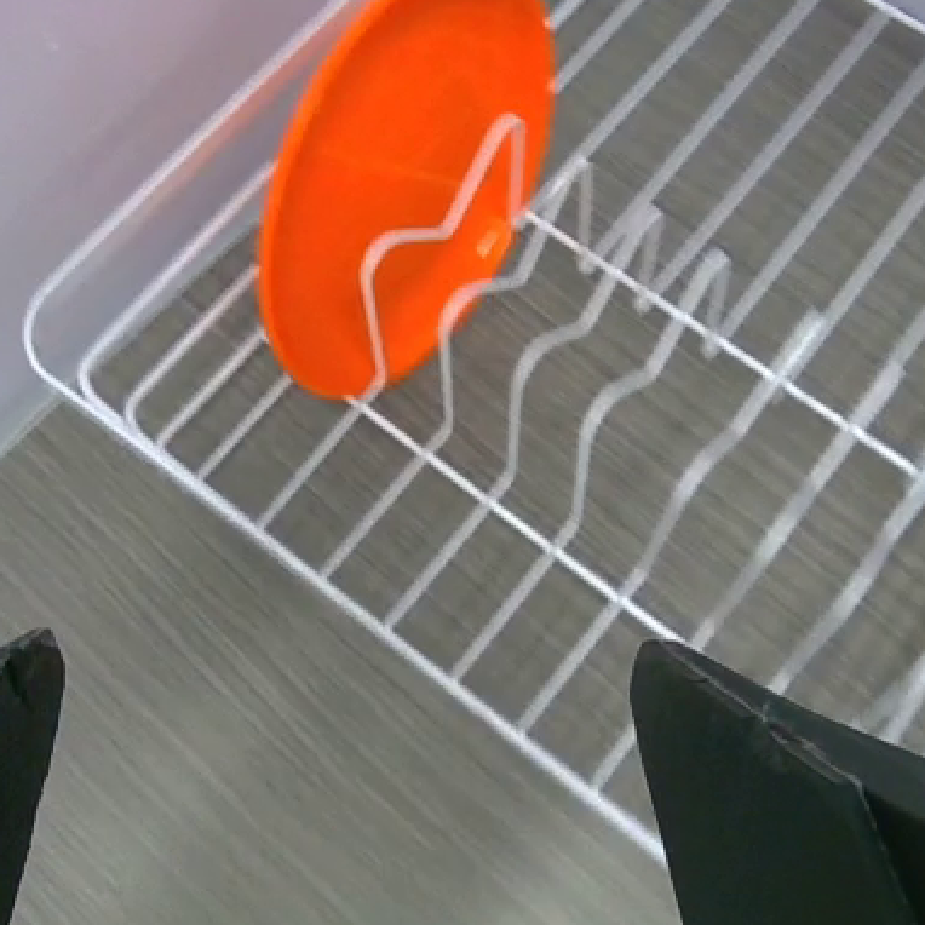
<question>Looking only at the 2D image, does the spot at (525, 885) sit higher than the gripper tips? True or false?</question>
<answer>false</answer>
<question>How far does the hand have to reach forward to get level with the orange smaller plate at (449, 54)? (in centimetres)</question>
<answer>22.9cm</answer>
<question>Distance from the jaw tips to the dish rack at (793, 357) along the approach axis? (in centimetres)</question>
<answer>22.0cm</answer>
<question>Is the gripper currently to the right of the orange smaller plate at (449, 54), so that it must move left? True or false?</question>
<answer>false</answer>
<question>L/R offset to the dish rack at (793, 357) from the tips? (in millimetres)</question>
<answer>173mm right</answer>
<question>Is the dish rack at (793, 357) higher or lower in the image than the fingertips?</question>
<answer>higher</answer>
